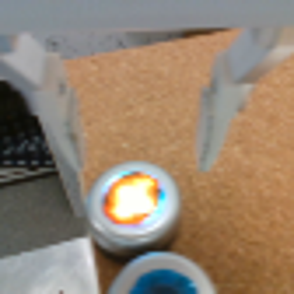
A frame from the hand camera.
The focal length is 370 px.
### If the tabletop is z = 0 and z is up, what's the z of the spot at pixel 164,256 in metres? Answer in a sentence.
Its height is 0.037 metres.

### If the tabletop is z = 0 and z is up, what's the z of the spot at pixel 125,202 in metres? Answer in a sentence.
It's 0.043 metres up.

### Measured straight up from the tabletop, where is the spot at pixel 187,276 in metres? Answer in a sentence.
Its height is 0.038 metres.

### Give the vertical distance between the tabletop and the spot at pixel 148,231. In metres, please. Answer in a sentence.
It's 0.036 metres up.

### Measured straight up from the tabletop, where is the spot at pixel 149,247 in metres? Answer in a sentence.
Its height is 0.025 metres.

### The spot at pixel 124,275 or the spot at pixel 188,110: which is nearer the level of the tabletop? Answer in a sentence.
It's the spot at pixel 188,110.

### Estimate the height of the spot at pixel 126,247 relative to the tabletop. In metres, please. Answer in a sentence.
It's 0.030 metres up.

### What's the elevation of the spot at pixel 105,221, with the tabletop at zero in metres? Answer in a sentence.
It's 0.039 metres up.

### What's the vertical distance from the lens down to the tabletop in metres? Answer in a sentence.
It's 0.266 metres up.

